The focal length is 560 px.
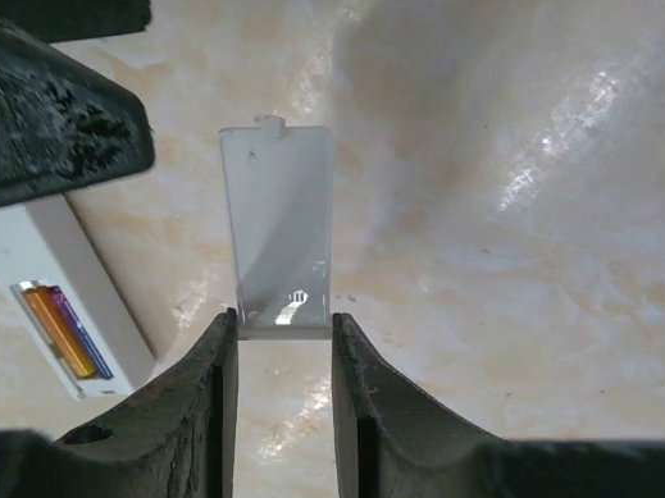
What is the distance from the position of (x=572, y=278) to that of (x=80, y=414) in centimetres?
23.5

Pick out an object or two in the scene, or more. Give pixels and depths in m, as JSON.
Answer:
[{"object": "orange-brown battery", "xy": [53, 328], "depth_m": 0.213}, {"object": "remote", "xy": [45, 272], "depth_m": 0.196}, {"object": "small white plate", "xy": [278, 228], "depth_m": 0.126}]

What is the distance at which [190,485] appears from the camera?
0.222ft

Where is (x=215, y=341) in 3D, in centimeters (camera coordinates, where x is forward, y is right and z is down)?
(11.7, -2.5, 2.0)

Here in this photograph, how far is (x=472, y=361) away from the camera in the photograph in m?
0.202

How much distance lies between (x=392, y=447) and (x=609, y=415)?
16.9cm

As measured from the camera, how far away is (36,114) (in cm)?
7.5

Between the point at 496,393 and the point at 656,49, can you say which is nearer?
the point at 656,49

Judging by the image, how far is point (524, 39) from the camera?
14.4 cm

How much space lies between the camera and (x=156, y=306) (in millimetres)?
222

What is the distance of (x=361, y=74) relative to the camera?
0.516 feet

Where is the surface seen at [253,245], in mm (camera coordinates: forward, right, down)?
(129, -19, -1)

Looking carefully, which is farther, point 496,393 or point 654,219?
point 496,393

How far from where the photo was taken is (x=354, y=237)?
18.6cm

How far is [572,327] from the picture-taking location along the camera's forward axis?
0.186m

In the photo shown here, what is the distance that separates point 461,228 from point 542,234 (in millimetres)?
24

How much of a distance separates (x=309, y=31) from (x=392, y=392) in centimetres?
10.6

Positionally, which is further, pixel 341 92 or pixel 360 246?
pixel 360 246
